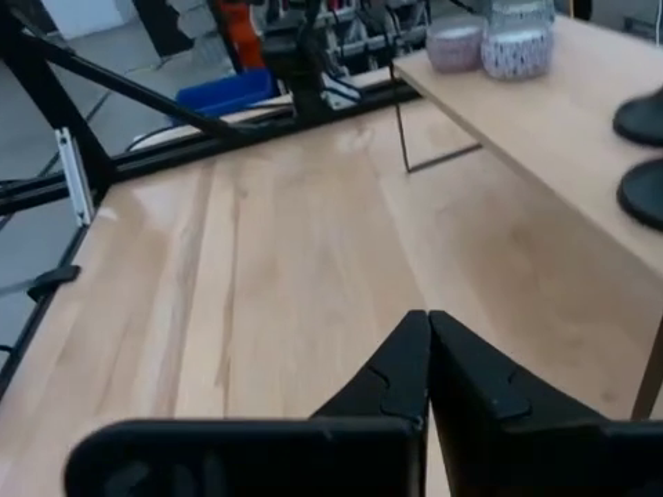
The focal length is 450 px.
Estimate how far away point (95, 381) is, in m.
0.422
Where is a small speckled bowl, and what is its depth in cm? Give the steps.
Position in the image: (518, 43)
Edges: (483, 55), (551, 47)
Apparent span = √((551 - 483)² + (55 - 47)²) = 68 px
Actual span ≈ 5.8 cm
Distance from the camera = focal length × actual span / apparent span = 450 × 5.8 / 68 = 38.4 cm
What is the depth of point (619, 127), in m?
0.296
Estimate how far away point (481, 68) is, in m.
0.427
